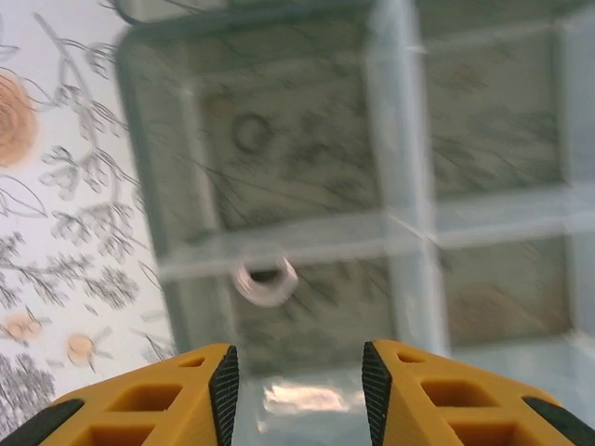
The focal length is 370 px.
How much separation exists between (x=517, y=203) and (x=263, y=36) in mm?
121

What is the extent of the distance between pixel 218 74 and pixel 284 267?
3.16 inches

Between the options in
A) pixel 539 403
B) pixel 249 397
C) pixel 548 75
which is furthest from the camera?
pixel 249 397

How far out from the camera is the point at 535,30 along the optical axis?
137 mm

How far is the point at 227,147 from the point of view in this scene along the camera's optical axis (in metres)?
0.148

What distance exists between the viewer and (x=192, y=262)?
10.8 centimetres

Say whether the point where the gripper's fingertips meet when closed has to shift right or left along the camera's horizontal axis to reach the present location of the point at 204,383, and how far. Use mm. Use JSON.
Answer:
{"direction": "left", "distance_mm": 19}

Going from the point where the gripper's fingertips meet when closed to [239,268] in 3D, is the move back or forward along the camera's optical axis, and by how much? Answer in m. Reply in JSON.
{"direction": "forward", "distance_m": 0.048}

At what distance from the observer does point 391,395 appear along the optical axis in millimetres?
69

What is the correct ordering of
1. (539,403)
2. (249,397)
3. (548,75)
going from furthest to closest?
1. (249,397)
2. (548,75)
3. (539,403)

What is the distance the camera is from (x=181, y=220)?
0.153m

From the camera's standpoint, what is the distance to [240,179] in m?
0.150

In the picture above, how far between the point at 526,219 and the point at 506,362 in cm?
6.3

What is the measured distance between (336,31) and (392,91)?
1.25 inches

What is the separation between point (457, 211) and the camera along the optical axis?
5.87 inches

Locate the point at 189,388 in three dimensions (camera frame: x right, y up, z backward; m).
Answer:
(-0.019, -0.031, -0.067)

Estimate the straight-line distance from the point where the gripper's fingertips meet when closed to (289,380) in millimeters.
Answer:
77

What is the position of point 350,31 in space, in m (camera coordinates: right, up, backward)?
(0.022, 0.074, -0.139)

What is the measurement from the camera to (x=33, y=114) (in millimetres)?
151

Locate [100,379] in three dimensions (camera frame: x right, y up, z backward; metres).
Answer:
(-0.089, -0.072, -0.168)

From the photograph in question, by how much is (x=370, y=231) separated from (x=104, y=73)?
126 millimetres

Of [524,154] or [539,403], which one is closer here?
[539,403]

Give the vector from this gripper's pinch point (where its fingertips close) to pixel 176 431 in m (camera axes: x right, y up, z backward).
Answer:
(-0.019, 0.004, 0.039)

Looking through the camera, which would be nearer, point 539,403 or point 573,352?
point 539,403

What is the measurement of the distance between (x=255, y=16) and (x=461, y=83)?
3.47 inches

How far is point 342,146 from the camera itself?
0.482 ft

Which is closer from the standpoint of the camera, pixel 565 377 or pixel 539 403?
pixel 539 403
